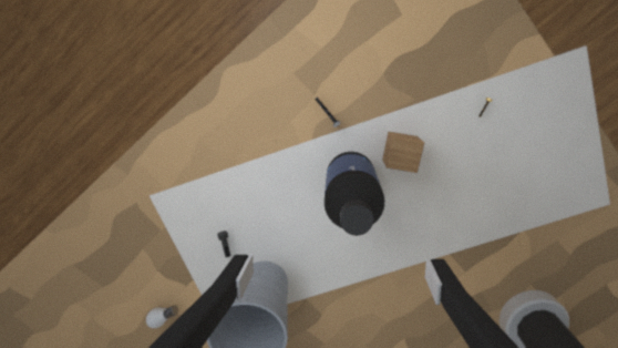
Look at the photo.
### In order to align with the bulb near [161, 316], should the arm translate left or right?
Left

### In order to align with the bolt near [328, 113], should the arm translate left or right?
Left

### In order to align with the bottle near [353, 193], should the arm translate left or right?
Right

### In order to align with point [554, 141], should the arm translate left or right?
Right

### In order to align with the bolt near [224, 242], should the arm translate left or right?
Left

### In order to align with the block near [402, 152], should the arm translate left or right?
Right

